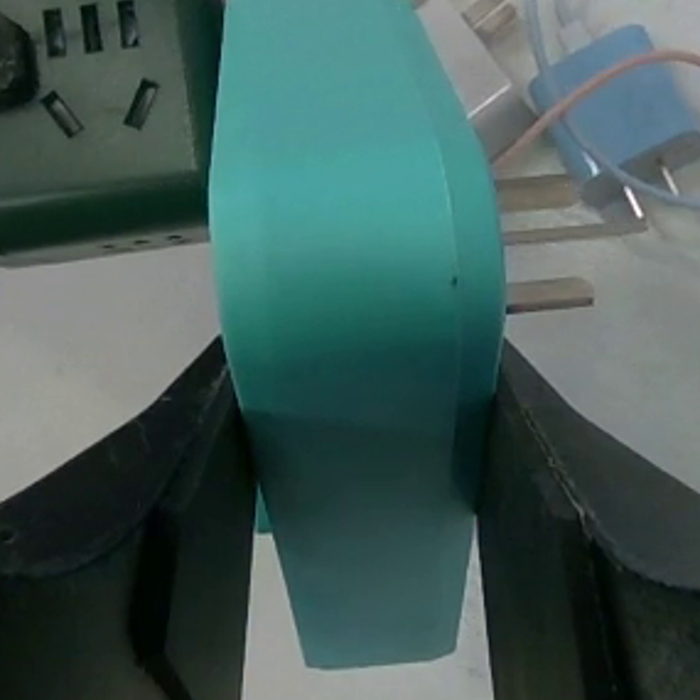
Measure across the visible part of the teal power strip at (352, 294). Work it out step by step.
Actual size ≈ 3.0 cm
Edge pixels: (222, 309), (505, 277)
Size in the image = sqrt((505 - 222)^2 + (309 - 277)^2) = 285 px
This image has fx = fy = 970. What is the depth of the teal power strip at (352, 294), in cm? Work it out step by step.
Depth = focal length * actual size / size in the image = 970 * 3.0 / 285 = 10.2 cm
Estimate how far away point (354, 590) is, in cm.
15.0
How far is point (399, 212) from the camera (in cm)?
10.2
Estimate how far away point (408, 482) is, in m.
0.126
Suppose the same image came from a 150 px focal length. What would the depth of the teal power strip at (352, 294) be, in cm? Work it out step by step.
Depth = focal length * actual size / size in the image = 150 * 3.0 / 285 = 1.6 cm
